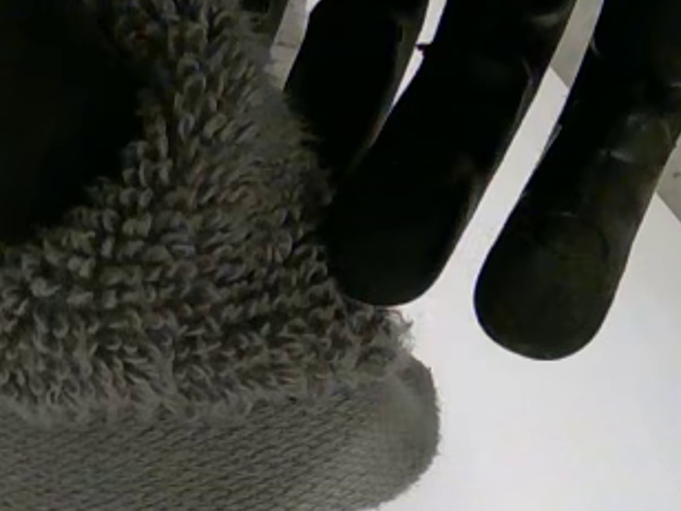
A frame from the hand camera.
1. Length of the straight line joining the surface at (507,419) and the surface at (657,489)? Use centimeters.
roughly 9.4cm
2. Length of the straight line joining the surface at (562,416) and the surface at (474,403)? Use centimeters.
roughly 5.6cm
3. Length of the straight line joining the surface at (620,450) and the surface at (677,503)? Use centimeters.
roughly 3.8cm
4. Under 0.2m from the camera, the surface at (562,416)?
no
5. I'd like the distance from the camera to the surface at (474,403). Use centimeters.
roughly 29.6cm
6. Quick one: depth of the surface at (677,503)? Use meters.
roughly 0.362m
